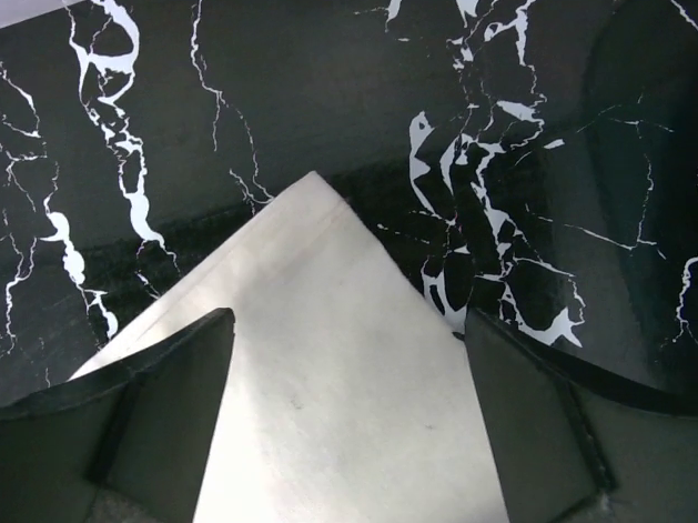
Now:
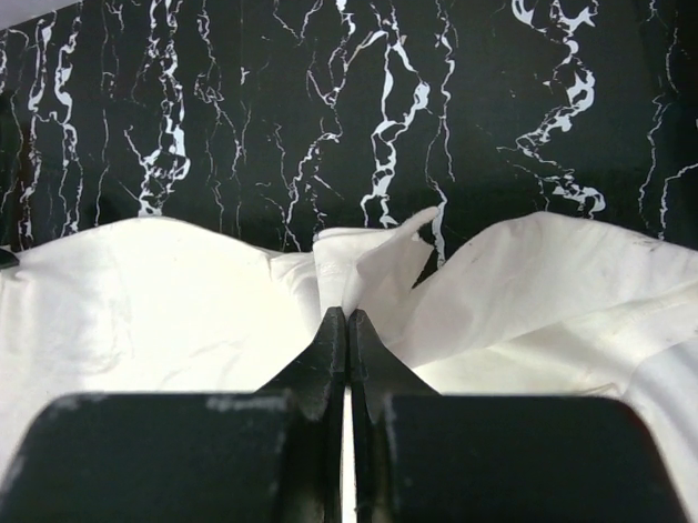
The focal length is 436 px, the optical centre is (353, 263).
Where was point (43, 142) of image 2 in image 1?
out of view
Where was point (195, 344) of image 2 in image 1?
out of view
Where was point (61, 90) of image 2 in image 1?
out of view
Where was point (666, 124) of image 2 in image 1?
out of view
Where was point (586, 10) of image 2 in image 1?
[564, 315]
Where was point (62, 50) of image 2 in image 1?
out of view
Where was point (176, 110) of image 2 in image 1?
out of view
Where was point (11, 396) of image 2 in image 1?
out of view
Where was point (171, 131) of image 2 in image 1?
out of view
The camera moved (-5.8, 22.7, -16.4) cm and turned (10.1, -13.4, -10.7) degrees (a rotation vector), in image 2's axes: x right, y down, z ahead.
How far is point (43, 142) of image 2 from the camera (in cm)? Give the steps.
Same point in image 1: out of view, so can't triangulate
Depth by eye ≈ 44.9 cm
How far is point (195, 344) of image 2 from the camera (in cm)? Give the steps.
Same point in image 1: out of view, so can't triangulate
Depth by eye ≈ 35.7 cm
